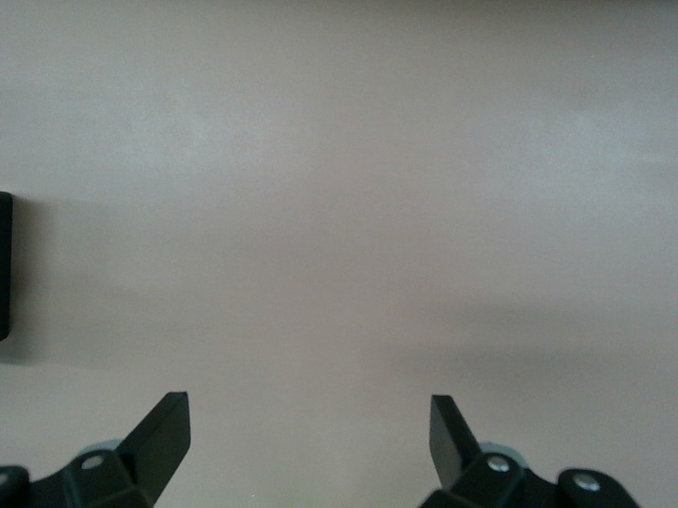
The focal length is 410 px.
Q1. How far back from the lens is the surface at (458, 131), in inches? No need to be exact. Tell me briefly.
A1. I'd say 22 inches.

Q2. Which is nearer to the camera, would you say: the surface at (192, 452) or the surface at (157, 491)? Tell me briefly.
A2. Pretty sure it's the surface at (157, 491).

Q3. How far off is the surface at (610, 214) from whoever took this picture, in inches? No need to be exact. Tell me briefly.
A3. Close to 23 inches.

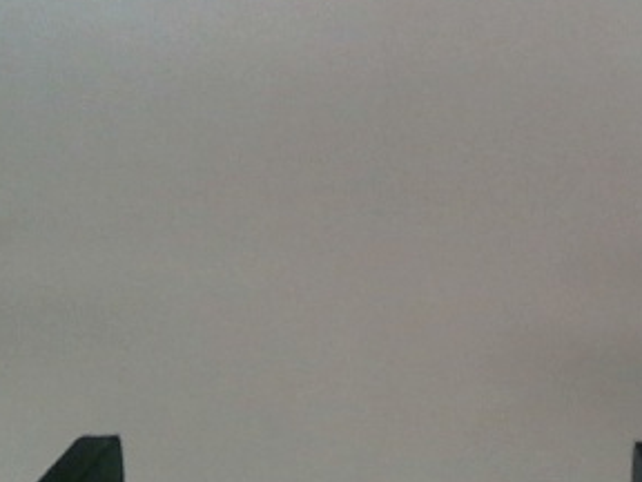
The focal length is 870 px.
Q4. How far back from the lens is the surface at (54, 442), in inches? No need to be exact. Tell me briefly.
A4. I'd say 27 inches.

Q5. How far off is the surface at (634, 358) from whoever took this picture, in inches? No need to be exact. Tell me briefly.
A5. Close to 23 inches.

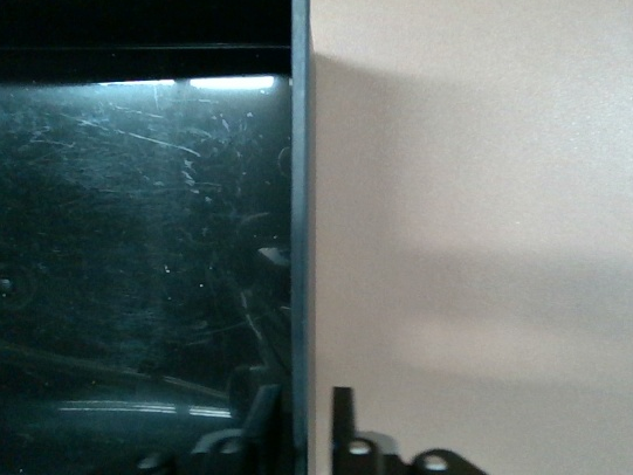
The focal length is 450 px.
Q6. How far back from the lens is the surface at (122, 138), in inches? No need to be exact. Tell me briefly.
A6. I'd say 8 inches.

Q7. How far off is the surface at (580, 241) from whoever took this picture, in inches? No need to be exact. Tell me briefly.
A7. Close to 8 inches.

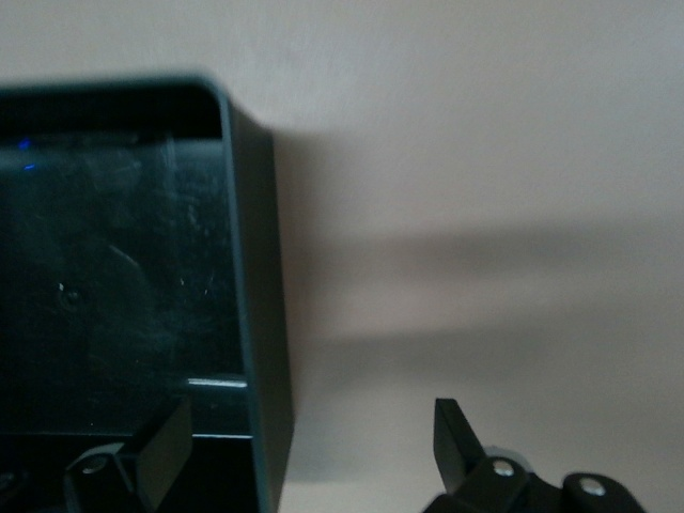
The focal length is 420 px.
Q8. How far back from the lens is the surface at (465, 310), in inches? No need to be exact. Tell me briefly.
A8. I'd say 11 inches.

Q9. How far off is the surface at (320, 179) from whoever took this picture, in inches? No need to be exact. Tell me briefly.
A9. Close to 10 inches.

